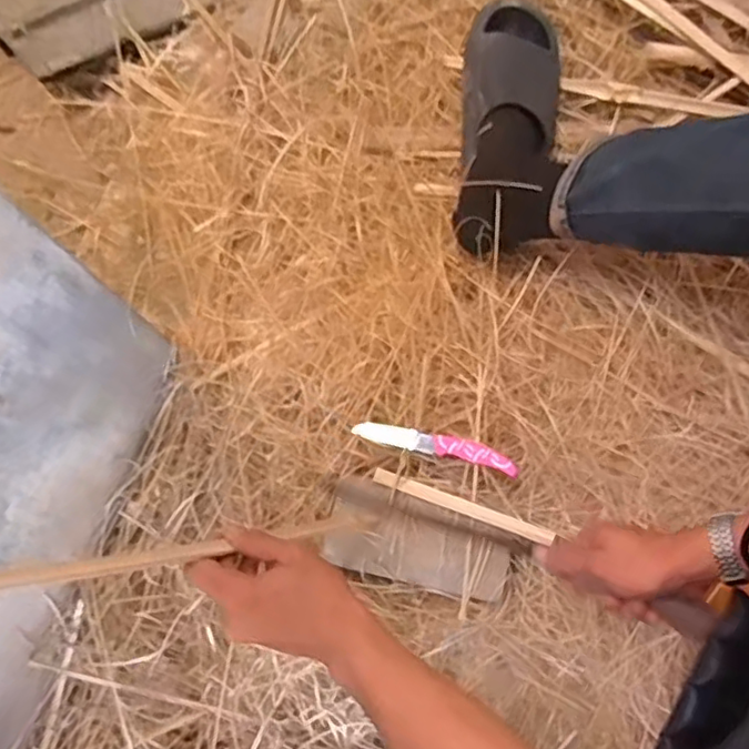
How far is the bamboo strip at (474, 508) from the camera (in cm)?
76.5
